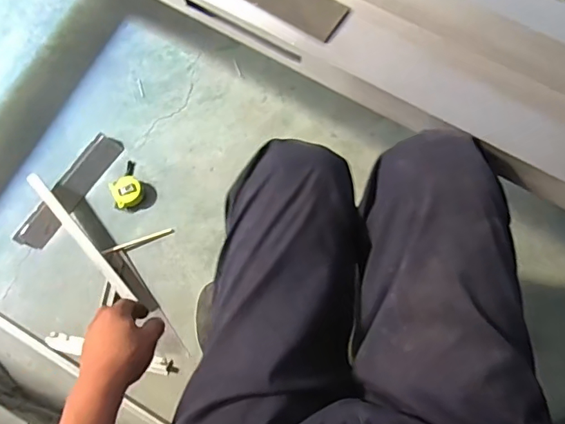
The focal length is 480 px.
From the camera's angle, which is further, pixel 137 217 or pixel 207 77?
pixel 207 77

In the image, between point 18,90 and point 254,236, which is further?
point 18,90

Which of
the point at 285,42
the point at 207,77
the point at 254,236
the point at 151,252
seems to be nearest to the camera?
the point at 254,236

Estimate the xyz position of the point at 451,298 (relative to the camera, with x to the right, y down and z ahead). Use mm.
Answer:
(151, 76, 432)

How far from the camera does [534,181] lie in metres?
0.519

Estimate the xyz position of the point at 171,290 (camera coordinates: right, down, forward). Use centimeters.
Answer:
(-22.3, 15.5, 95.5)

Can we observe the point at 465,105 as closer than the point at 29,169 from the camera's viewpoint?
Yes

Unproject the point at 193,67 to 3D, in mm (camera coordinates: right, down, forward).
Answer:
(-210, -341, 1116)

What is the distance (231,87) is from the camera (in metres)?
1.096

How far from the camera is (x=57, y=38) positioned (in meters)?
1.153

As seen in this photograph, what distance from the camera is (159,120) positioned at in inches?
42.47

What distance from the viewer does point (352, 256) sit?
52.5 cm

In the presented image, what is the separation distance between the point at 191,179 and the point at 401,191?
65.5cm

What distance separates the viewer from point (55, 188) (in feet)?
3.216

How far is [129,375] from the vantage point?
508 millimetres

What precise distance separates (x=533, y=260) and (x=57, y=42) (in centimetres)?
119.0

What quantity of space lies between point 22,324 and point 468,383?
859 mm

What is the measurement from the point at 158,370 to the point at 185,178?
0.399 m

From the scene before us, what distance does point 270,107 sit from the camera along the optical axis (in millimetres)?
1076

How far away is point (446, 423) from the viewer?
1.401 feet

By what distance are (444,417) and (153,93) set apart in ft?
3.032

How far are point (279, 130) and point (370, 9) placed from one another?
0.518 m

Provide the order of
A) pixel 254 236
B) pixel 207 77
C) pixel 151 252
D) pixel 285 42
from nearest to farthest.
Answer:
pixel 254 236
pixel 285 42
pixel 151 252
pixel 207 77
